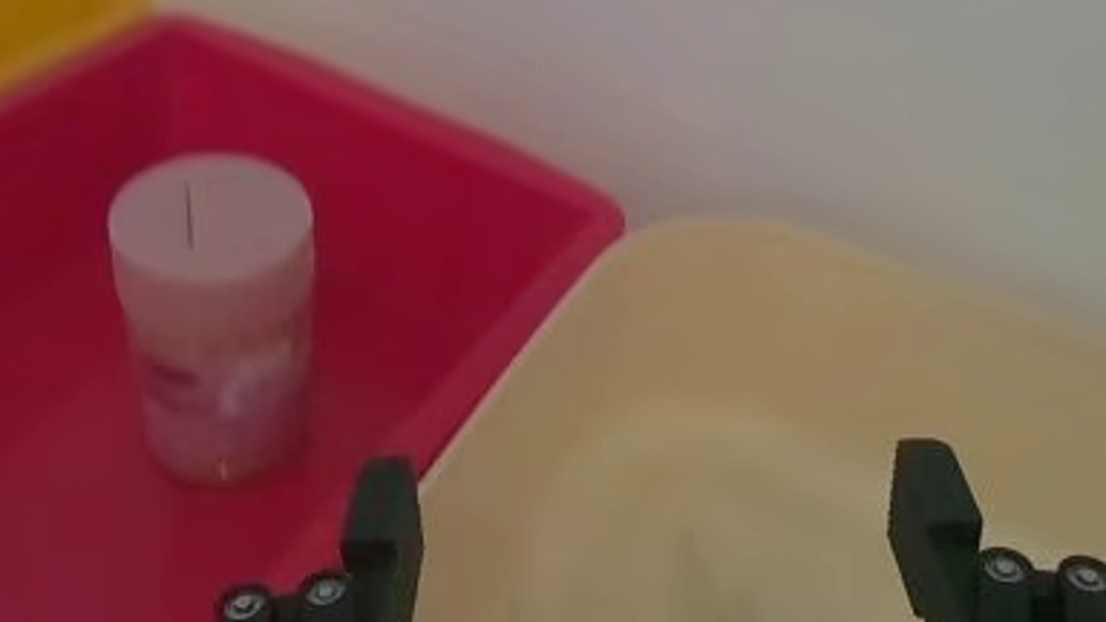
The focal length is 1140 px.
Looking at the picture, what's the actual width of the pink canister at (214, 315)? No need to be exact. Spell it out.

Five centimetres.

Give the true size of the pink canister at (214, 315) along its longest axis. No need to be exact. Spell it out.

Nine centimetres.

